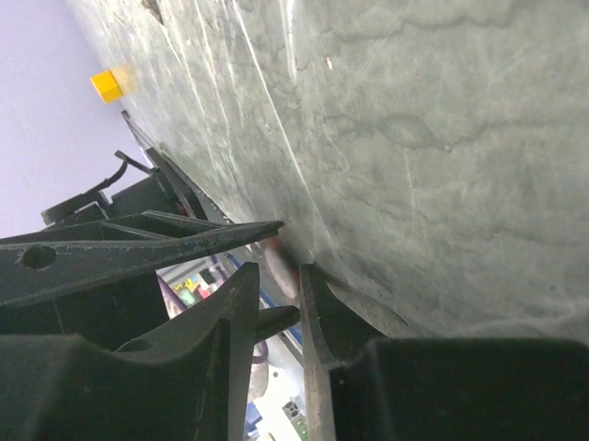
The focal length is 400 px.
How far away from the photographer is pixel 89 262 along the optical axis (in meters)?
0.134

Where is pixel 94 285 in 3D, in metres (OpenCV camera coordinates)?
(-0.068, 0.022, 0.135)

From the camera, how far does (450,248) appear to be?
2.61 inches

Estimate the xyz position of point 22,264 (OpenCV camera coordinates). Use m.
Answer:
(-0.088, 0.014, 0.128)

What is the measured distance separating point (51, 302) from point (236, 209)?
10.2cm

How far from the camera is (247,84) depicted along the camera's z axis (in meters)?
0.109

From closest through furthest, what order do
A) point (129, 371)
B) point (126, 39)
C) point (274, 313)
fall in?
point (129, 371) → point (274, 313) → point (126, 39)

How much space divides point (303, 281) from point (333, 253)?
0.041 feet

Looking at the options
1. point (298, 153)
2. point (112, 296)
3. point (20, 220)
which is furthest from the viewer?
point (20, 220)

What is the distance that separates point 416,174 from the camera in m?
0.064

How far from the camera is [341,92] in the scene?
0.070 metres

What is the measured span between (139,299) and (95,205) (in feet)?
0.825

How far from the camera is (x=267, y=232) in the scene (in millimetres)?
147

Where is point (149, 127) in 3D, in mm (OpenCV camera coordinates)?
(-153, -98, 419)

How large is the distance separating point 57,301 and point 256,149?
99 millimetres

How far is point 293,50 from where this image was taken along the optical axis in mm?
77

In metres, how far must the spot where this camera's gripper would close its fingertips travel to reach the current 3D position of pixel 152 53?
0.133

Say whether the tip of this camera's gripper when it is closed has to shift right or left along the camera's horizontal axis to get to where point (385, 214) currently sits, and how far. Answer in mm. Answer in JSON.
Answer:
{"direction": "right", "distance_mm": 24}

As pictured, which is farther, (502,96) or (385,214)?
(385,214)

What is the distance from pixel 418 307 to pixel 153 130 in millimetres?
367

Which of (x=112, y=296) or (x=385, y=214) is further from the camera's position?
(x=112, y=296)

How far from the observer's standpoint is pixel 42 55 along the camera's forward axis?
569mm

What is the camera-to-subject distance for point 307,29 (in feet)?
0.228

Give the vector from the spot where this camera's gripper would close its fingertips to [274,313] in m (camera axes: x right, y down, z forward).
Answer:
(-0.002, 0.017, 0.001)

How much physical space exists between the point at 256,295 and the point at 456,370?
4.16 inches

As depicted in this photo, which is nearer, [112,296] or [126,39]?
[112,296]

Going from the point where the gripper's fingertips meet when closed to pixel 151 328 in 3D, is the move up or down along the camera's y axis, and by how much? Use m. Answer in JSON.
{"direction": "down", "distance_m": 0.032}
